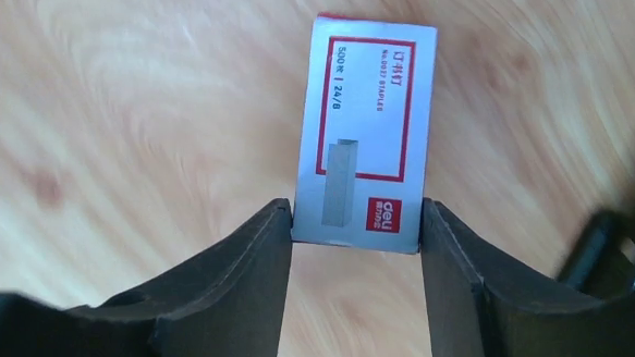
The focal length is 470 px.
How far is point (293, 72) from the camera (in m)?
0.161
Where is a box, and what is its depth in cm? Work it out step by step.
Pixel: (370, 58)
Edges: (354, 246), (376, 22)
Size in pixels = √((376 − 354)² + (246 − 22)²) = 225 px
Actual size ≈ 7.0 cm
Distance = focal length × actual size / size in pixels = 470 × 7.0 / 225 = 14.6 cm
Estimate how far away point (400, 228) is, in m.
0.145
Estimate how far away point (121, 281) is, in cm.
18.5
